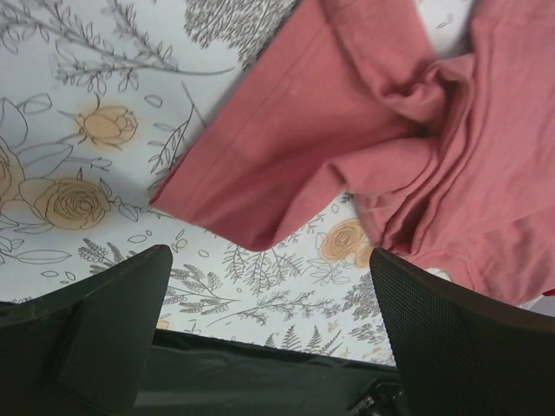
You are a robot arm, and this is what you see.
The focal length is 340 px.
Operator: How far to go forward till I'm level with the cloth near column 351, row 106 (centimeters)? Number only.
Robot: 7.6
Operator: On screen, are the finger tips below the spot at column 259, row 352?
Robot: no
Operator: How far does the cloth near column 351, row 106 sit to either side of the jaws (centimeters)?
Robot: 4.4 right
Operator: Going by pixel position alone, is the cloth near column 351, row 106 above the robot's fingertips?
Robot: yes
